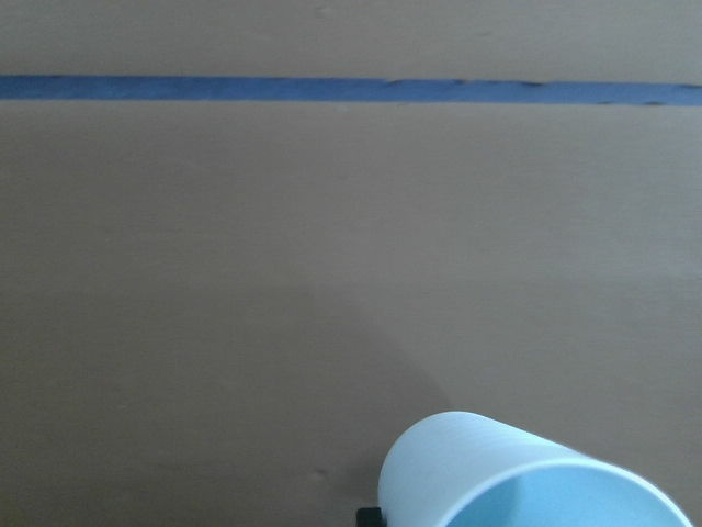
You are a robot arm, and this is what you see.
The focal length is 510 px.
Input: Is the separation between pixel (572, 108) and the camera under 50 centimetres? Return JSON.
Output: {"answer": true}
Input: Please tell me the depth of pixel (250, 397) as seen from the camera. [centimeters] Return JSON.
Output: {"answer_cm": 20.8}
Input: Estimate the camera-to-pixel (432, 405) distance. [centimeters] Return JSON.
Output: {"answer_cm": 21.5}
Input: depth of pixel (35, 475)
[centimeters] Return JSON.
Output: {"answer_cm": 20.1}
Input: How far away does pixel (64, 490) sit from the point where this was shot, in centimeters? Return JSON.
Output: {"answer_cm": 20.2}
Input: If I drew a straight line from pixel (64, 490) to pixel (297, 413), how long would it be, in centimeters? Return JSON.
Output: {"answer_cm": 9.7}
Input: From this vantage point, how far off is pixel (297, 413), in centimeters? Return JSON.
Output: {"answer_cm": 21.0}
